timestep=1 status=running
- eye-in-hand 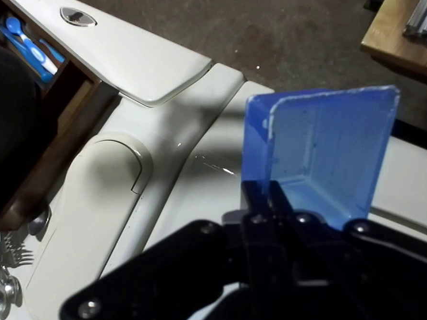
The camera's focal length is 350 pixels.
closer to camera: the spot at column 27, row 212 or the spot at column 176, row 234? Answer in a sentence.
Of the spot at column 27, row 212 and the spot at column 176, row 234, the one in front from the camera's view is the spot at column 176, row 234.
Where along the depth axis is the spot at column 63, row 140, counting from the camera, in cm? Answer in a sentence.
Measured from the camera, the spot at column 63, row 140 is 51.5cm away.
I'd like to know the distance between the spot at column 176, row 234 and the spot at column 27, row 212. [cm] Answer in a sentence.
The segment joining the spot at column 176, row 234 and the spot at column 27, row 212 has a length of 52.0cm.
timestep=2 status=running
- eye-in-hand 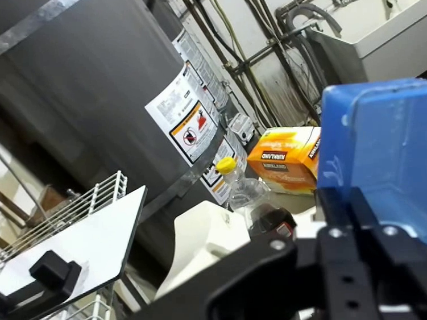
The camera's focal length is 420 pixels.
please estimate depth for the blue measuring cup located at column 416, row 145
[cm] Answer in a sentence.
The distance from the camera to the blue measuring cup located at column 416, row 145 is 15.1cm.
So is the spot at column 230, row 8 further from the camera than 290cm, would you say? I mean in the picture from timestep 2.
no
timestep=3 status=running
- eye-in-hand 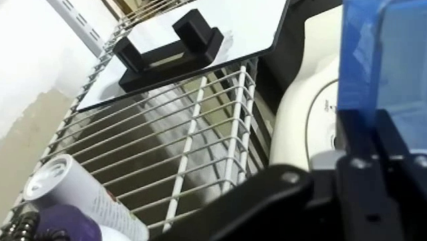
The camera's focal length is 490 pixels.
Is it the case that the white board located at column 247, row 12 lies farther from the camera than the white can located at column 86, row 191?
yes
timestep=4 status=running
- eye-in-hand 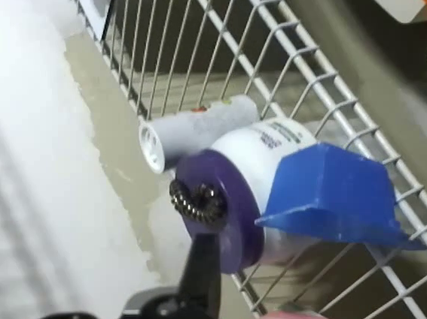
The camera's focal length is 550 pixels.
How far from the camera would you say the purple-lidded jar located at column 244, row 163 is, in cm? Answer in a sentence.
The estimated depth of the purple-lidded jar located at column 244, row 163 from the camera is 36.9cm.
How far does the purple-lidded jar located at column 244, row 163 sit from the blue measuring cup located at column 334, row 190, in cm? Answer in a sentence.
The distance separating the blue measuring cup located at column 334, row 190 and the purple-lidded jar located at column 244, row 163 is roughly 7.4cm.
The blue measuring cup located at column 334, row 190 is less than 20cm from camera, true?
no
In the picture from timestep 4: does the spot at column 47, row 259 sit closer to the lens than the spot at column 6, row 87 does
yes
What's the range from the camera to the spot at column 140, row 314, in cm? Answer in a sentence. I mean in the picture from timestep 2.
The spot at column 140, row 314 appears at a camera distance of 9.6cm.
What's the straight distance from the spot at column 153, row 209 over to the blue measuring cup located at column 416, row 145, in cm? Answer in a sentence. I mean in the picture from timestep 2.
The distance separating the spot at column 153, row 209 and the blue measuring cup located at column 416, row 145 is roughly 110.1cm.
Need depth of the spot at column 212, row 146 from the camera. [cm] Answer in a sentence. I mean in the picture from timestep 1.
The depth of the spot at column 212, row 146 is 49.8cm.
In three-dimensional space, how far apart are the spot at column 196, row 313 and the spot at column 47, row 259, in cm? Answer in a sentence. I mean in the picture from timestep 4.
Going straight from the spot at column 196, row 313 to the spot at column 47, row 259 covers 52.9cm.
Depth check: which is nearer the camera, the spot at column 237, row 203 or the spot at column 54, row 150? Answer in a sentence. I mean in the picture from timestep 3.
Between the spot at column 237, row 203 and the spot at column 54, row 150, the one closer to the camera is the spot at column 237, row 203.
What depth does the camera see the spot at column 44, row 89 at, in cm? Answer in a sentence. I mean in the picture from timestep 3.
In camera coordinates, the spot at column 44, row 89 has a depth of 72.6cm.
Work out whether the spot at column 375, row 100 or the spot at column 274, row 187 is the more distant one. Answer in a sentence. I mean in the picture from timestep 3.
Comparing the spot at column 375, row 100 with the spot at column 274, row 187, the object at greater depth is the spot at column 375, row 100.
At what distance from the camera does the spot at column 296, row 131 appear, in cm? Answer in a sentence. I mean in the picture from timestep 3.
The depth at the spot at column 296, row 131 is 66.7cm.
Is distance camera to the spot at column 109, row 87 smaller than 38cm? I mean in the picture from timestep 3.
no
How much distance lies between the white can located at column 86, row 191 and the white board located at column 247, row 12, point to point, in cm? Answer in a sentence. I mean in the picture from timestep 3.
From the white can located at column 86, row 191 to the white board located at column 247, row 12 it is 31.9cm.
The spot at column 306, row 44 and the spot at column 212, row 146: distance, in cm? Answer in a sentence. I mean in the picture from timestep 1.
The distance of the spot at column 306, row 44 from the spot at column 212, row 146 is about 104.4cm.
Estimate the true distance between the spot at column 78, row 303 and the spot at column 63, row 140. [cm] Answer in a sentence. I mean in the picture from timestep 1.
Measured point to point, the spot at column 78, row 303 and the spot at column 63, row 140 are 47.3cm apart.
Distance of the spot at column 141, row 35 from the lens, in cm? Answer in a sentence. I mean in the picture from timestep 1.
The spot at column 141, row 35 is at a depth of 63.7cm.
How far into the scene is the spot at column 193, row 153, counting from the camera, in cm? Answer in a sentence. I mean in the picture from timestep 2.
From where the picture was taken, the spot at column 193, row 153 is about 117.8cm away.
